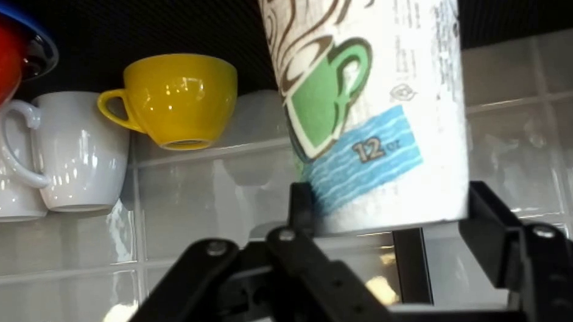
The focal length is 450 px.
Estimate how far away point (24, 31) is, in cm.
24.6
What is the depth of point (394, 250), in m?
0.374
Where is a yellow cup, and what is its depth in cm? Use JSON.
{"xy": [178, 94], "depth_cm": 34.3}
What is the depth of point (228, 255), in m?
0.113
